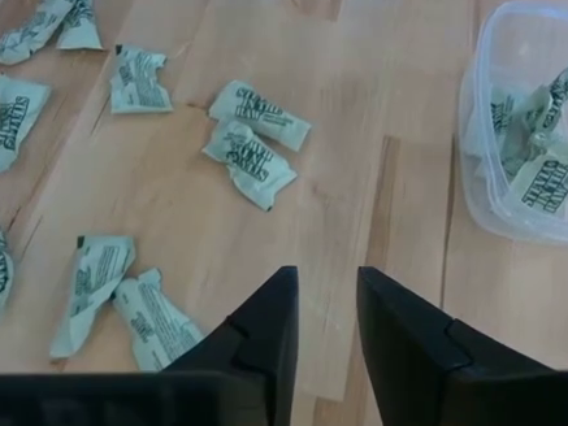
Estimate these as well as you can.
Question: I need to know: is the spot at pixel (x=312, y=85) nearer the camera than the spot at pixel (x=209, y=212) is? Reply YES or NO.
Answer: NO

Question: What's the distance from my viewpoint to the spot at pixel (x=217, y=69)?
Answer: About 10.4 inches from the camera.

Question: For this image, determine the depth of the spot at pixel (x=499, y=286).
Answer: Roughly 9.0 inches.

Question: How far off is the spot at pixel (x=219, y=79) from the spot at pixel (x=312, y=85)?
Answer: Close to 2.3 inches.

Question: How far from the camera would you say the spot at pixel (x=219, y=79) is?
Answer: Approximately 10.3 inches.

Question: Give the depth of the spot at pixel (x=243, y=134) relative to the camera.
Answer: Close to 9.3 inches.

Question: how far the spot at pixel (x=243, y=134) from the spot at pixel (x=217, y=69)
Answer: The distance is about 2.2 inches.

